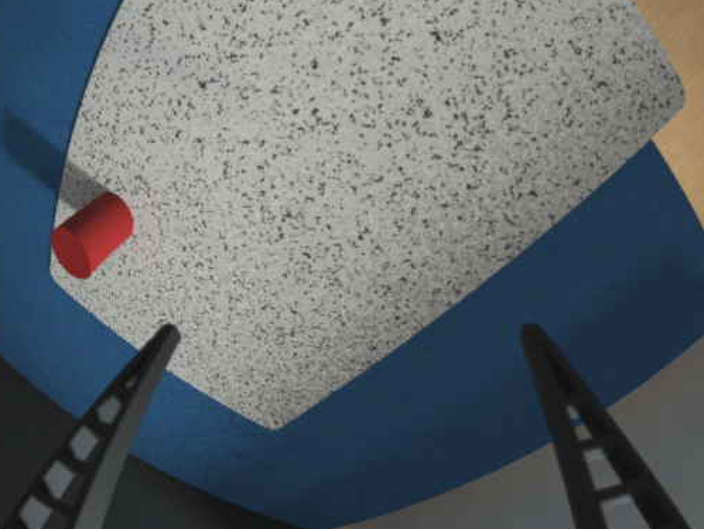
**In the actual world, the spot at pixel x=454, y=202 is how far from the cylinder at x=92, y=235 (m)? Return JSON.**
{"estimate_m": 0.208}

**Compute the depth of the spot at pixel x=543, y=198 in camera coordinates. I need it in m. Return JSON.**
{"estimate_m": 0.173}

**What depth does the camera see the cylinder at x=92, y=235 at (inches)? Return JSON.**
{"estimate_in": 7.1}

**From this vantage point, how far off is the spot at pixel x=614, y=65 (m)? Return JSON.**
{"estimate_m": 0.127}

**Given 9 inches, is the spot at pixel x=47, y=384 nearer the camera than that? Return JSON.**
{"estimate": false}

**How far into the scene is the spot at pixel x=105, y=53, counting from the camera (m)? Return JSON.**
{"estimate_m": 0.156}

